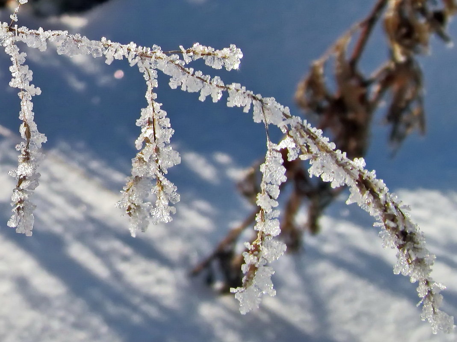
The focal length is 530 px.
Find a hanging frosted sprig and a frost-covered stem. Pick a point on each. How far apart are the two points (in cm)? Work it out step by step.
Hanging frosted sprig: at (263, 227), depth ~ 11.7 cm
Frost-covered stem: at (383, 214), depth ~ 11.8 cm
Difference in the image plane ~ 2.7 cm
Depth difference = 11.8 - 11.7 = 0.1 cm
Total distance = sqrt(difference in the image plane**2 + depth difference**2) = sqrt(2.7**2 + 0.1**2) = 2.7 cm
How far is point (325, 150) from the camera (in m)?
0.117
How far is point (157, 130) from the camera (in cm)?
12.0
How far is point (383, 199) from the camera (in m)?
0.118
